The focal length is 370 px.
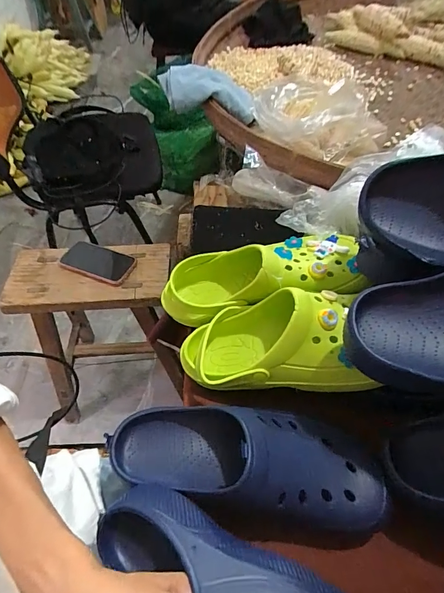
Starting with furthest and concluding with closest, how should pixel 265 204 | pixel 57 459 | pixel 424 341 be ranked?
pixel 265 204, pixel 57 459, pixel 424 341

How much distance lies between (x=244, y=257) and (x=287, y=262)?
0.092 m

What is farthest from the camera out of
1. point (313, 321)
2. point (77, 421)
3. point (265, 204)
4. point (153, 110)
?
point (153, 110)

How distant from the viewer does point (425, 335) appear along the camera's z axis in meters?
0.332

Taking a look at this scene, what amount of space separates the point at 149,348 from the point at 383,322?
0.835 metres

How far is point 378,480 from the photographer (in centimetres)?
37.1

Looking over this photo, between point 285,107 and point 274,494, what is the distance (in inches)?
27.25

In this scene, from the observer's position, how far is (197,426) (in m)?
0.437

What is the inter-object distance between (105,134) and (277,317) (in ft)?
3.411

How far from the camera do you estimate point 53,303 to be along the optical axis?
772 mm

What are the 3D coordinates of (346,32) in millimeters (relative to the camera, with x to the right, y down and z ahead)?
(366, -778, 1082)

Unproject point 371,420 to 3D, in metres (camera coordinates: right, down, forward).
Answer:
(0.168, 0.138, 0.412)

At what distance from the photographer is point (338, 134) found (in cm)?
67.7

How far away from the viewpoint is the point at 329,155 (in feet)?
2.250

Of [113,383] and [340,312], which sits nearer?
[340,312]

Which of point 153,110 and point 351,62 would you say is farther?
point 153,110

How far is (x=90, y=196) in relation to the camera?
1058 millimetres

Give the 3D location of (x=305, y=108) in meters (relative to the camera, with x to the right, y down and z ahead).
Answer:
(0.168, -0.378, 0.737)

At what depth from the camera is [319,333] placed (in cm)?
41.3

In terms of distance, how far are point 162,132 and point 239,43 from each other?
0.678m

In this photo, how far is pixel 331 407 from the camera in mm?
434

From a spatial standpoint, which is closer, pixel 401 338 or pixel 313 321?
pixel 401 338

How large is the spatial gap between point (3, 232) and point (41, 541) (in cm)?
186.0
